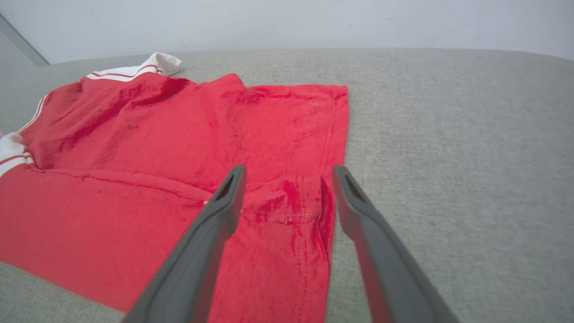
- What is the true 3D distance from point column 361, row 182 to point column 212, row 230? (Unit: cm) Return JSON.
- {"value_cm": 12.6}
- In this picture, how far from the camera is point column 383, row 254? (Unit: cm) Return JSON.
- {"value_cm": 6.5}
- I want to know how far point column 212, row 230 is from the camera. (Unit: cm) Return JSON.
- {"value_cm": 7.2}
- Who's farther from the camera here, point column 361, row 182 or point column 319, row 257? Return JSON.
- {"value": "point column 361, row 182"}
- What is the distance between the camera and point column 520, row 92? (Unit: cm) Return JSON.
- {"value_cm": 21.4}
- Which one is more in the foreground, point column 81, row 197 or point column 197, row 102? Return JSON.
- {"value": "point column 81, row 197"}
